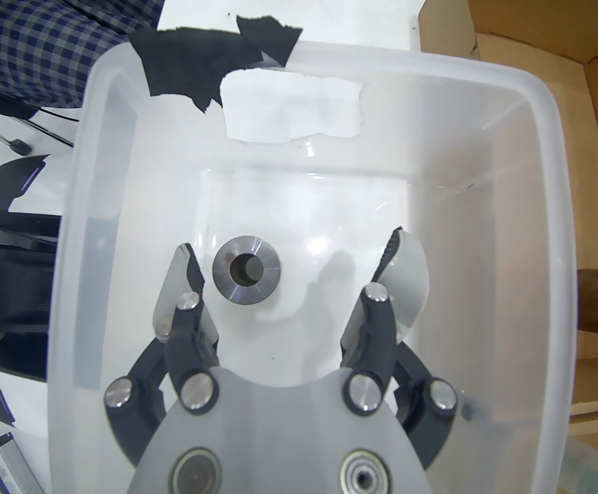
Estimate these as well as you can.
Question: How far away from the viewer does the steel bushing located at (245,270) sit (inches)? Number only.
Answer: 5.0

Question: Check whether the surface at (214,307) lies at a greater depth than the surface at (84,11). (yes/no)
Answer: no

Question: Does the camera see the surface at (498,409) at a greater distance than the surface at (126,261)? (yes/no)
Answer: no

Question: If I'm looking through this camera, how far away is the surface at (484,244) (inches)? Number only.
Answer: 4.4

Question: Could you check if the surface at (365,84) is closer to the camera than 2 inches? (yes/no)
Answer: no

